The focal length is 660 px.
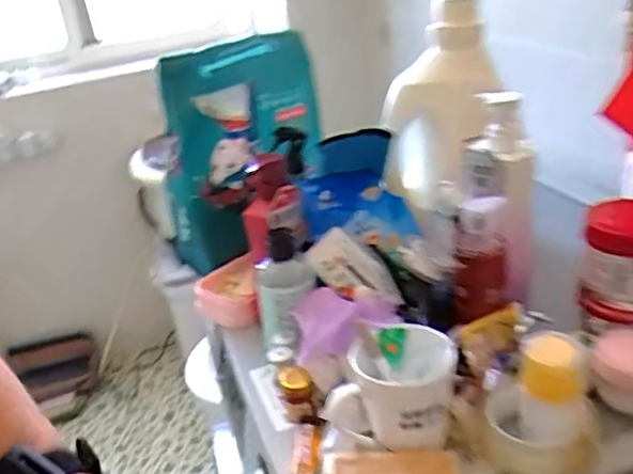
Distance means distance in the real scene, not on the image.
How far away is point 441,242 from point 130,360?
1604mm

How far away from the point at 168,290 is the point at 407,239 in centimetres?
108.1

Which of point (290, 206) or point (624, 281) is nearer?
point (624, 281)

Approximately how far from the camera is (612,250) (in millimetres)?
599

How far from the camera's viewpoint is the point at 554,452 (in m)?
0.524

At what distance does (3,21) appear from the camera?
1810 millimetres

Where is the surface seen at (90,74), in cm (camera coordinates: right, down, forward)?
(-63.6, -45.9, 185.8)

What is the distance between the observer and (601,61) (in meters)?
0.893

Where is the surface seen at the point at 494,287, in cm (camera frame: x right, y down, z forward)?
(17.1, 4.9, 63.5)

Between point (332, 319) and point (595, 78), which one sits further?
point (595, 78)

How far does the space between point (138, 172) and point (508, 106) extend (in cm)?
124.6

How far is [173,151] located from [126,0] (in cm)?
128.5

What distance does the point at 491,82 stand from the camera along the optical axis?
2.509ft

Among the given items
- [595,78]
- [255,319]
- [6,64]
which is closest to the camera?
[255,319]

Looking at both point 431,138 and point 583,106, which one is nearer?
point 431,138

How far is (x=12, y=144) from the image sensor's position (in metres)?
1.689

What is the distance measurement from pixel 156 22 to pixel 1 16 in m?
0.415

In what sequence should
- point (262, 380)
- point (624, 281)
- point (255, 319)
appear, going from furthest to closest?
point (255, 319)
point (262, 380)
point (624, 281)

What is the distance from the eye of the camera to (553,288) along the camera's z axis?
0.760 m

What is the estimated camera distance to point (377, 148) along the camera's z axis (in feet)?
2.441

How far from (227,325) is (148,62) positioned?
4.090 ft

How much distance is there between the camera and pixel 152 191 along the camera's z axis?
174.4 cm

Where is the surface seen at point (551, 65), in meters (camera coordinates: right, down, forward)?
(0.365, -0.267, 1.028)
